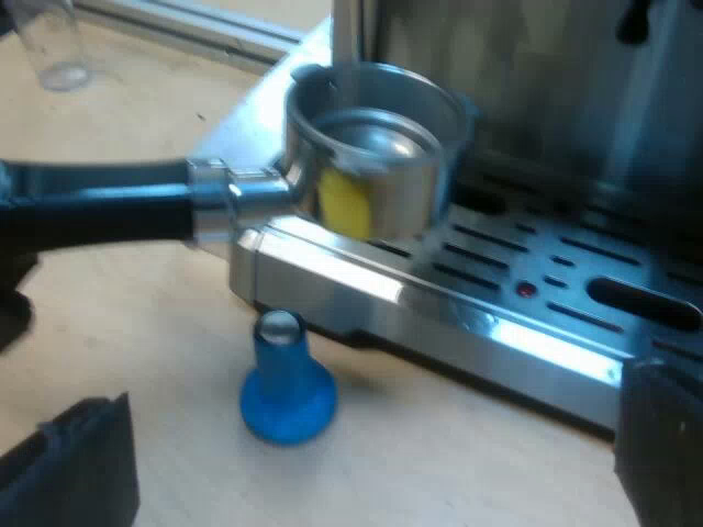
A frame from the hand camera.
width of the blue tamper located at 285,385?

about 47 mm

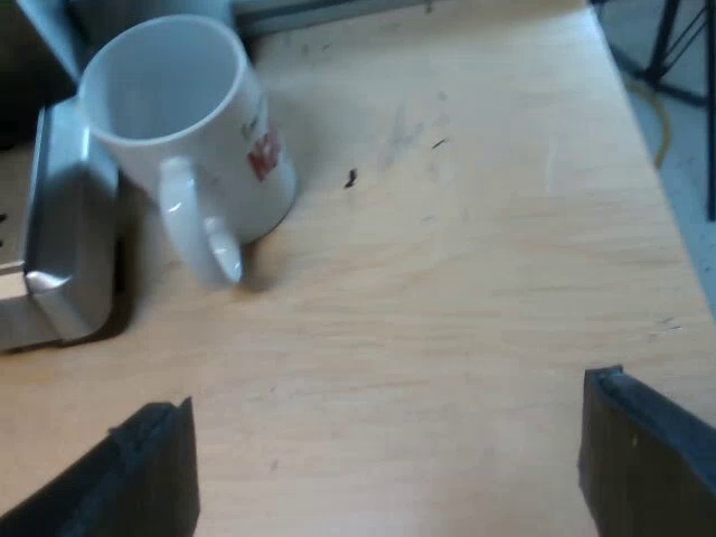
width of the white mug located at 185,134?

about 74 mm

